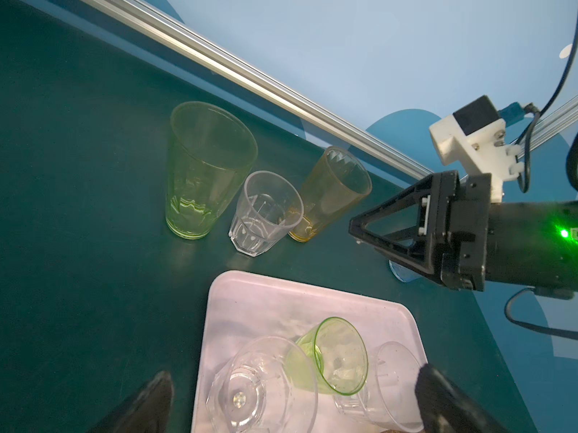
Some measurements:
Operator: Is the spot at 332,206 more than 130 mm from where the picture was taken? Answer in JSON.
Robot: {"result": true}
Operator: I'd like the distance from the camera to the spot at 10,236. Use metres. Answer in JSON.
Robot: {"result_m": 0.227}
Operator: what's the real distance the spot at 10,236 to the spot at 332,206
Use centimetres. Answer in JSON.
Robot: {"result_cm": 33.3}
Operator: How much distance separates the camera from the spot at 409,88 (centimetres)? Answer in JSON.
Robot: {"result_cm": 52.5}
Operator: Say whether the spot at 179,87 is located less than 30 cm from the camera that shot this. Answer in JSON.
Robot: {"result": false}
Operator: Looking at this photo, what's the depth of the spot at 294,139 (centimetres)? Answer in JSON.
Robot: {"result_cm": 54.9}
